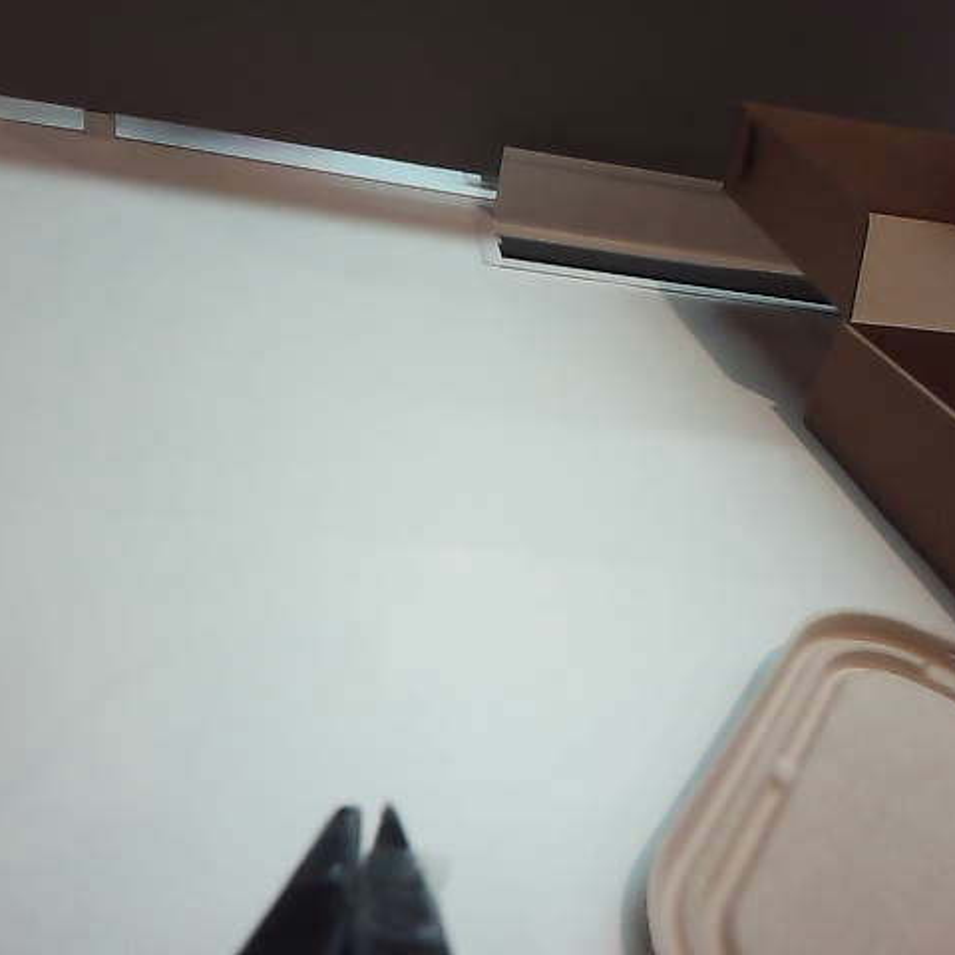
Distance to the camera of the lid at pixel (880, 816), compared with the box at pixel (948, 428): closer.
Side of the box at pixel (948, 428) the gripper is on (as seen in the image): left
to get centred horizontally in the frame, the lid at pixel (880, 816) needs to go left.
